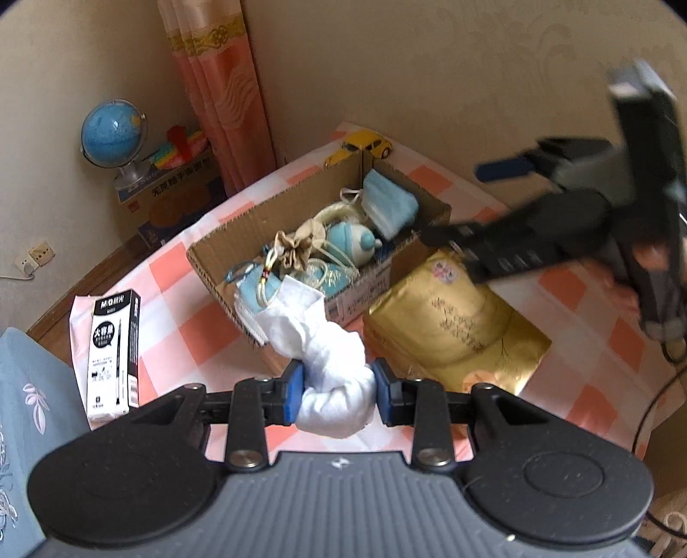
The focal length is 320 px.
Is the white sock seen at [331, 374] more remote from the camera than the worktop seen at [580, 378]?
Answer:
Nope
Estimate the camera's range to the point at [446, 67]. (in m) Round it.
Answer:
0.32 metres
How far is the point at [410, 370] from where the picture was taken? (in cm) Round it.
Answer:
24 centimetres
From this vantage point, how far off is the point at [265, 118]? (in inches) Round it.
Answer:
31 inches
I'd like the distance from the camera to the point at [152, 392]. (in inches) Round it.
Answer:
11 inches
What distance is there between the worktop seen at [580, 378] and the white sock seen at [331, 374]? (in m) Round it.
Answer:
0.28 metres
